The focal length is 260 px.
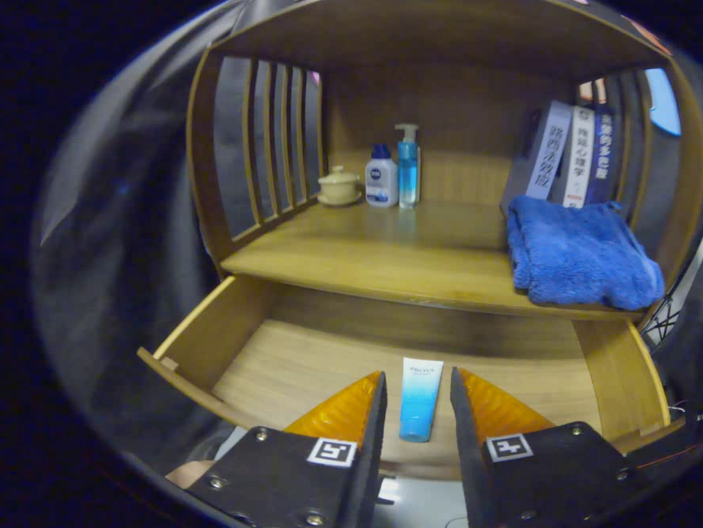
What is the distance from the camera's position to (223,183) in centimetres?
64.7

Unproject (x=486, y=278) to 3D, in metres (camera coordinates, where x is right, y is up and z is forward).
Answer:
(0.140, -0.017, 0.246)

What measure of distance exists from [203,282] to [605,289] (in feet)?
2.86

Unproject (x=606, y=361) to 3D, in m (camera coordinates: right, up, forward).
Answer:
(0.291, -0.135, 0.174)

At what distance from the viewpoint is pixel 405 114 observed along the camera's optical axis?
1.465ft

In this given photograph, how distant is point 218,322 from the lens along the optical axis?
311mm

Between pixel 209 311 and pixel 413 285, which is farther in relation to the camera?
pixel 209 311

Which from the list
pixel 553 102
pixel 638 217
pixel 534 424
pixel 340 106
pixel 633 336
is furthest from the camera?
pixel 340 106

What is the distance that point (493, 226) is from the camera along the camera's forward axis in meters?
0.38

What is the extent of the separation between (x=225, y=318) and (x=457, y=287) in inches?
11.85

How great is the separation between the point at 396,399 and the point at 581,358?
0.26m

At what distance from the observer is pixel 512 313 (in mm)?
204

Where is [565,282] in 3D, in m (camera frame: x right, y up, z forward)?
(0.184, -0.017, 0.170)

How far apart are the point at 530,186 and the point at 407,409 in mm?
373

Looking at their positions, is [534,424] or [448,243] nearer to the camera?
[534,424]

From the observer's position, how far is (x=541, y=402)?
200 millimetres

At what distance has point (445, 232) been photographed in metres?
0.37

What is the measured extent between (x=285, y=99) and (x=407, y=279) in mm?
416

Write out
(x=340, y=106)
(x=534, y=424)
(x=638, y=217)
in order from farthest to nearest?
(x=340, y=106)
(x=638, y=217)
(x=534, y=424)

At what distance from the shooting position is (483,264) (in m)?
0.27

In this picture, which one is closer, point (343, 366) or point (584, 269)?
point (584, 269)

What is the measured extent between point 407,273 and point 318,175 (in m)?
0.41

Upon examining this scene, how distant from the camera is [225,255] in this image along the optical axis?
0.35m
